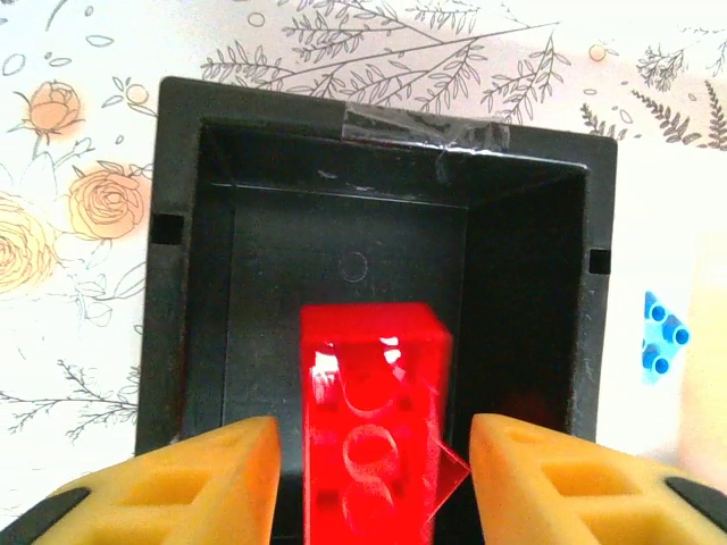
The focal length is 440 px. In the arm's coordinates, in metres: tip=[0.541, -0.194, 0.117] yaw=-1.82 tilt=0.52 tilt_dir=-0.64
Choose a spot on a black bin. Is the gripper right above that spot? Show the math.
Black bin: at (182, 341)
Where the gripper would land: (326, 361)
Gap right in the image ≈ -0.042 m
Gap up in the image ≈ 0.019 m
Image right, in the arm's axes = (cos(yaw), sin(yaw)) = (cos(-1.82), sin(-1.82)) = (-0.247, -0.969)
Image up, in the arm's axes = (-sin(yaw), cos(yaw)) = (0.969, -0.247)
Move = gap right * image right + gap up * image up = -0.042 * (-0.247, -0.969) + 0.019 * (0.969, -0.247) = (0.029, 0.036) m
Target = tip + move = (0.541, -0.194) + (0.029, 0.036) = (0.570, -0.158) m
Length of the move = sqrt(0.029^2 + 0.036^2) = 0.046 m
Lined up (within 0.02 m)? 0.046 >= 0.02, so no
